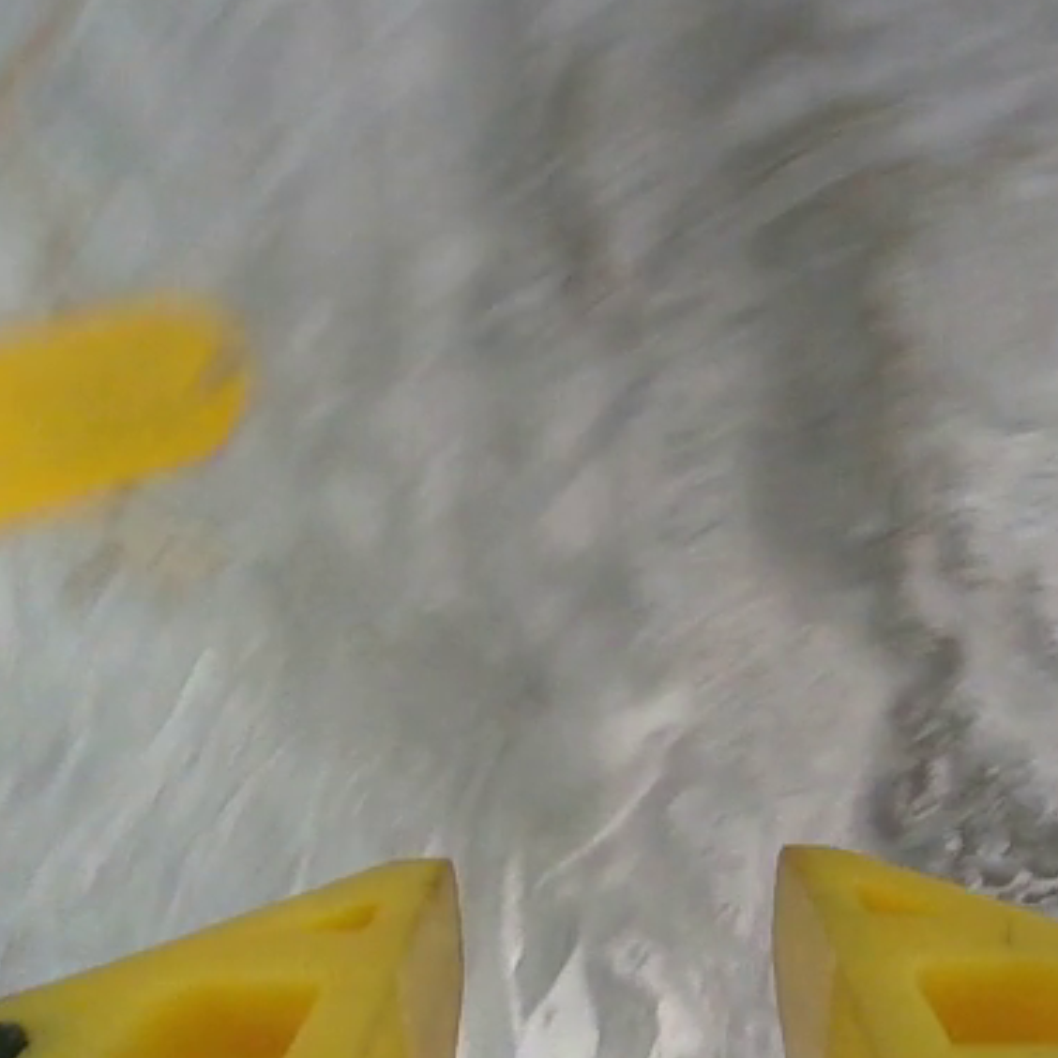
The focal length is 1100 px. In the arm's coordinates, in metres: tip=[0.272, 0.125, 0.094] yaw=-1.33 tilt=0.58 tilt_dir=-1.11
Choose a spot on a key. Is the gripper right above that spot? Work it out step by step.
Key: pixel (29, 412)
Where the gripper would land: (310, 589)
Error right in the picture ≈ -0.032 m
Error up in the picture ≈ 0.032 m
Picture right, in the arm's axes = (cos(yaw), sin(yaw)) = (cos(-1.33), sin(-1.33)) = (0.238, -0.971)
Picture up, in the arm's axes = (-sin(yaw), cos(yaw)) = (0.971, 0.238)
Move = error right · picture right + error up · picture up = -0.032 · (0.238, -0.971) + 0.032 · (0.971, 0.238) = (0.023, 0.039) m
Target = tip + move = (0.272, 0.125) + (0.023, 0.039) = (0.295, 0.164) m
Distance to move = √(0.023² + 0.039²) = 0.045 m
Lined up (within 0.02 m)? 0.045 ≥ 0.02, so no
